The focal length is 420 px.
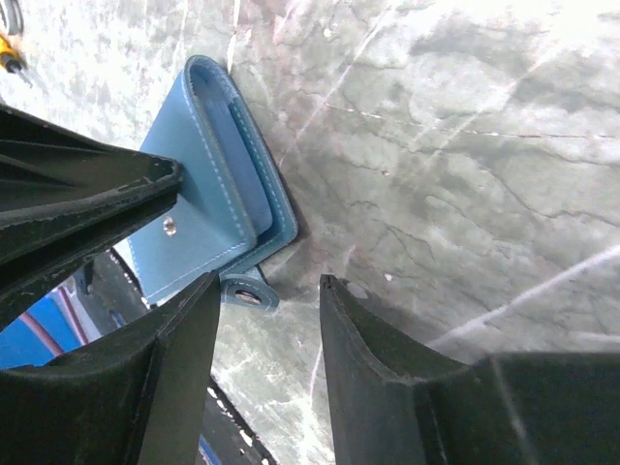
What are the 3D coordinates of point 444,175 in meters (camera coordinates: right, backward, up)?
(0.035, -0.111, 0.015)

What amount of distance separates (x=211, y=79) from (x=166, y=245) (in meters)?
0.073

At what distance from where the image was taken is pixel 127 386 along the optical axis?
2.37 inches

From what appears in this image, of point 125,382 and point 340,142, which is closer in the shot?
point 125,382

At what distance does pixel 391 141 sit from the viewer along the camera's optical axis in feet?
0.389

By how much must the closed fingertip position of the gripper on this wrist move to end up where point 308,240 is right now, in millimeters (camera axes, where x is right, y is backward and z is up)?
(14, -6, 15)

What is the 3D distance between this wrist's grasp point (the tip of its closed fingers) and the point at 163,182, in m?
0.053

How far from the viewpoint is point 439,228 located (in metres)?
0.116

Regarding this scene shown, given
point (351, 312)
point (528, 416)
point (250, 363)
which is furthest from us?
point (250, 363)

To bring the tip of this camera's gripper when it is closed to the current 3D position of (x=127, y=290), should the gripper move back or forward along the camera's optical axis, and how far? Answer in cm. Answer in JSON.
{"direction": "forward", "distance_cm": 16.8}

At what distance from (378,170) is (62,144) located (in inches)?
4.33

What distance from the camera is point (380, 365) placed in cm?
7.1

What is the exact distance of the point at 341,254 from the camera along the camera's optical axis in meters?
0.145

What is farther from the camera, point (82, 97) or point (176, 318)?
point (82, 97)

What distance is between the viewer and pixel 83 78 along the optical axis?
0.862 ft

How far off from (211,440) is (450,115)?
0.860ft

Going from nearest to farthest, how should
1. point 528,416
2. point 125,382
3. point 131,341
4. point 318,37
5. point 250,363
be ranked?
point 528,416 → point 125,382 → point 131,341 → point 318,37 → point 250,363

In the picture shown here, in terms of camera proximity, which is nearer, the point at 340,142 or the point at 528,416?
the point at 528,416

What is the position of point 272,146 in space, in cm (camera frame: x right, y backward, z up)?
(-1.4, -15.3, 3.1)

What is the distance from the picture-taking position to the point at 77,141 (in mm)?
144

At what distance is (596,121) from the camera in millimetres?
85

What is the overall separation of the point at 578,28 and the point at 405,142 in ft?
0.145

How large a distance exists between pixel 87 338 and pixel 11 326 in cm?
11.7

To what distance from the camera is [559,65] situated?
0.087 m

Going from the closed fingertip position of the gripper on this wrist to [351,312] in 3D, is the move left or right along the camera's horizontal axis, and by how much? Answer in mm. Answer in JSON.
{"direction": "right", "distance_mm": 25}

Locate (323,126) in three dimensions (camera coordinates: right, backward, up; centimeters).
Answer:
(0.4, -13.4, 3.4)

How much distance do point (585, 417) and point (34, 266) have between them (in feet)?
0.467
